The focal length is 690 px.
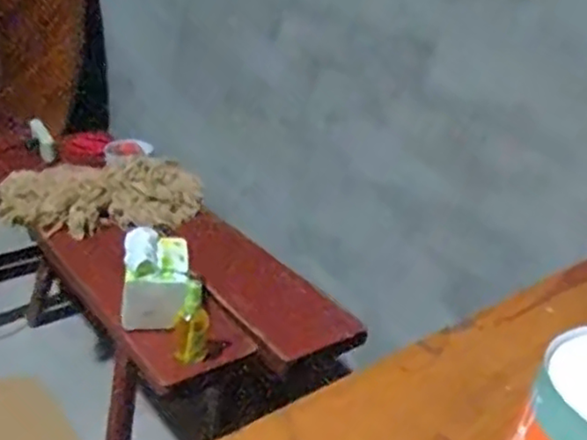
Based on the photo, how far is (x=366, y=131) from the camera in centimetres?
129.4

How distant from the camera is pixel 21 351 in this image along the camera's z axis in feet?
6.03

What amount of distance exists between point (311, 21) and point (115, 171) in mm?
490

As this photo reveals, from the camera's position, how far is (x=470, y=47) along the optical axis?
1064 millimetres

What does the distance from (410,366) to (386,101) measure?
0.66 meters

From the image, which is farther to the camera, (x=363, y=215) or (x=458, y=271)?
(x=363, y=215)

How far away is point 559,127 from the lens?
963mm

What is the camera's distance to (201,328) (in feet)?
3.17

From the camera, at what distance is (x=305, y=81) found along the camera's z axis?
1.42 meters

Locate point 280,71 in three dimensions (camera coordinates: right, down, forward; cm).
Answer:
(-2.9, -32.5, 150.9)

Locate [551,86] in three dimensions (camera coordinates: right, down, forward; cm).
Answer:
(35.7, -18.5, 97.0)

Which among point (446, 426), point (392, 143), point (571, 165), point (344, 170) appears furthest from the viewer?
point (344, 170)

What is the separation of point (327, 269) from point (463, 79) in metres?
0.52

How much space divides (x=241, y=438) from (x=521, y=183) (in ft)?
2.08

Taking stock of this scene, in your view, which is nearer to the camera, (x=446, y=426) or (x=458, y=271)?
(x=446, y=426)

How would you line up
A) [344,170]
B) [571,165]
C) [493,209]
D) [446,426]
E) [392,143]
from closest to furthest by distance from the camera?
1. [446,426]
2. [571,165]
3. [493,209]
4. [392,143]
5. [344,170]

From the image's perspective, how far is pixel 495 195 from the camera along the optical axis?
1064 mm

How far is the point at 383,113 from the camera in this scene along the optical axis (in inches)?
48.99

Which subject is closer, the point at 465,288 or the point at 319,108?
the point at 465,288

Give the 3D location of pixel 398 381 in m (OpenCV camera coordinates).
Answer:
(0.100, 0.154, 0.662)

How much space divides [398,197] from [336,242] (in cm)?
20.6

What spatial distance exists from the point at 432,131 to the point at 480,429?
63.7 centimetres

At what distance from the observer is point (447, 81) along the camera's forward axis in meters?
1.11
